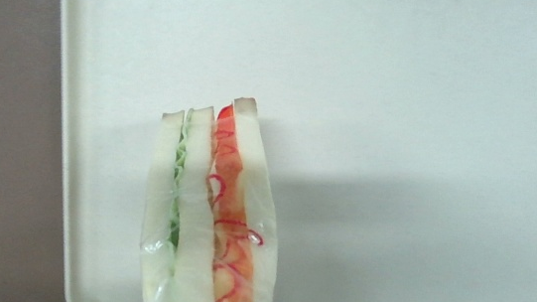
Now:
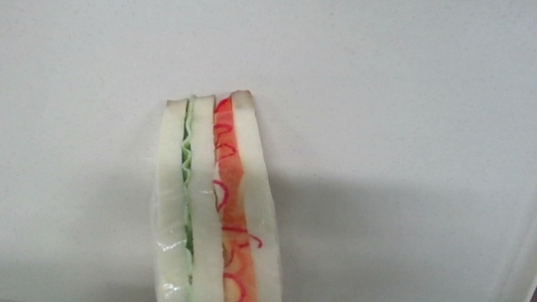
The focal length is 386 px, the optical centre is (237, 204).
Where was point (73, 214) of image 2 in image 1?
hidden
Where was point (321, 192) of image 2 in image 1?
[412, 193]
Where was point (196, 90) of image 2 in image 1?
[305, 120]
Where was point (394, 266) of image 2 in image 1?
[479, 251]
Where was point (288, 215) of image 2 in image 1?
[385, 215]
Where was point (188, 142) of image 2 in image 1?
moved
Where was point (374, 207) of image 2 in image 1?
[458, 201]
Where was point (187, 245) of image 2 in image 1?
moved
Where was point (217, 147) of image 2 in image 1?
moved
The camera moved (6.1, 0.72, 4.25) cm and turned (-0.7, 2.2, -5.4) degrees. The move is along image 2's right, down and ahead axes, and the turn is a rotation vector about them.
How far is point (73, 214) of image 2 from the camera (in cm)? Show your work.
Match in image 1: hidden, so can't triangulate
Depth by eye ≈ 21.9 cm
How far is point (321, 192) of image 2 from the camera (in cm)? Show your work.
Match in image 1: (412, 193)
Lens distortion: small
Corrected for the turn = (412, 193) rotated by (0.7, -2.2, 5.4) degrees = (395, 204)
Disparity in x = 395 - 321 = 74 px
Pixels from centre = 395 - 237 = 158 px
Depth = (focal length · move right - pixels from centre · move ahead) / disparity = (386 · 6.1 - 158 · 4.25) / 74 = (2354.6 - 671.5) / 74 = 1683.1 / 74 = 22.7 cm
